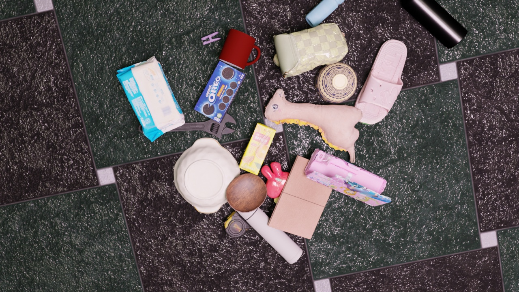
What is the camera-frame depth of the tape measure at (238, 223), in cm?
105.9
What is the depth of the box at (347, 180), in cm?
99.1
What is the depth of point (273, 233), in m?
1.025
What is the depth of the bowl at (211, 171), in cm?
103.1
